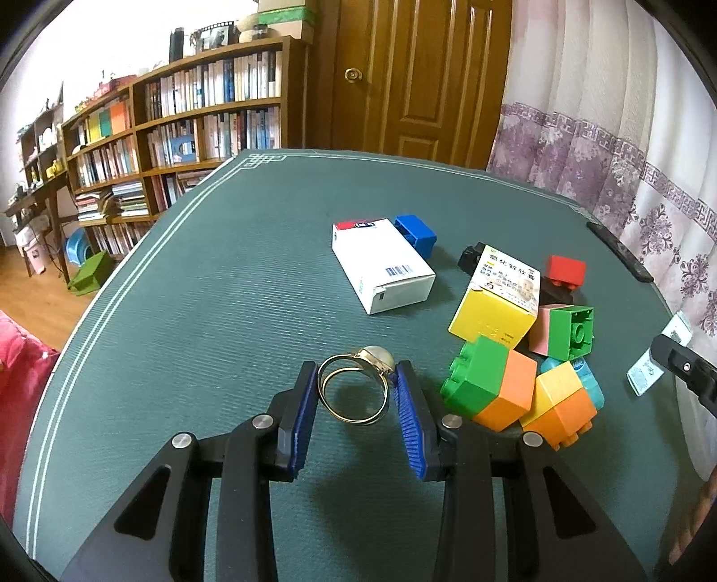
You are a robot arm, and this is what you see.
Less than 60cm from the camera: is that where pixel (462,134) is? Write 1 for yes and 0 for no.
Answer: 0
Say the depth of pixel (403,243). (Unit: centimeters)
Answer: 19.5cm
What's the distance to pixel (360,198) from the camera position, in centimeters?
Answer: 31.2cm
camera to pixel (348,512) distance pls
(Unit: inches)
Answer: 3.7in
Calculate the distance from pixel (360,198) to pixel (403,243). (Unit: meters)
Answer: 0.145m
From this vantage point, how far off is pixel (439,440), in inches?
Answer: 3.0in
